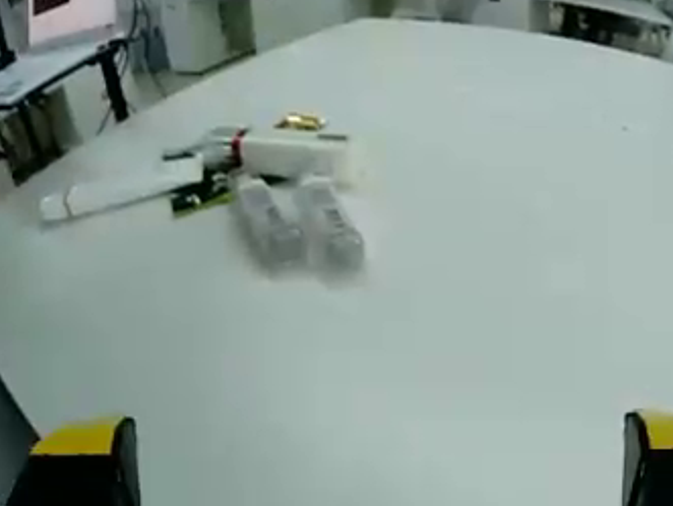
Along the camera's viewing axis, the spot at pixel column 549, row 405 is 20.3 cm out.
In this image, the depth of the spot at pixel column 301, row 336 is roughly 26.4 cm.
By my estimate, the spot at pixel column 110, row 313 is 29.4 cm from the camera.
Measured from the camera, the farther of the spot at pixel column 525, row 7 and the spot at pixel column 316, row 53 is the spot at pixel column 525, row 7.
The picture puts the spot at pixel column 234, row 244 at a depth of 34.3 cm.
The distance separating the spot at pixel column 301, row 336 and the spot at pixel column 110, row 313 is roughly 15.3 cm.
